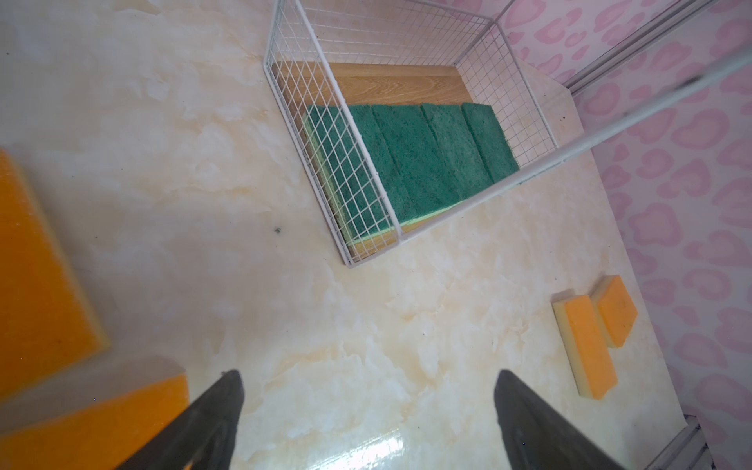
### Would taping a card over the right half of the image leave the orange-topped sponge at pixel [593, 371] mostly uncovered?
no

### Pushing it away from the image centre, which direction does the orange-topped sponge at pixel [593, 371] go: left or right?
right

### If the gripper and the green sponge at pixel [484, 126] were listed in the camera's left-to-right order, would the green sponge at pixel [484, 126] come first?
no

